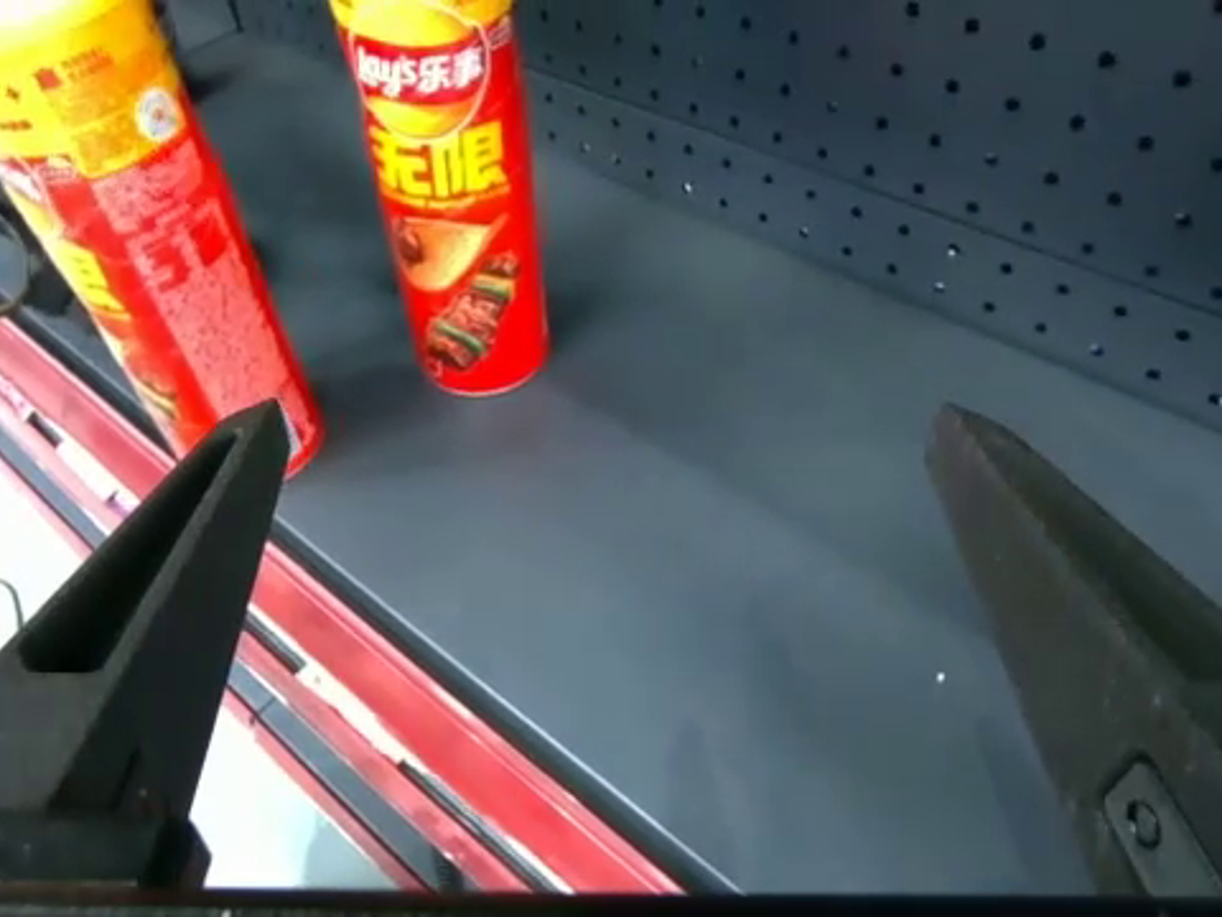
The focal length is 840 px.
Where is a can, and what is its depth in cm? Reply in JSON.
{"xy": [52, 72], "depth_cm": 21.7}
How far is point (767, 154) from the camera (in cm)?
41.7
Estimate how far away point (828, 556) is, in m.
0.33
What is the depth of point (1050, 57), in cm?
31.1
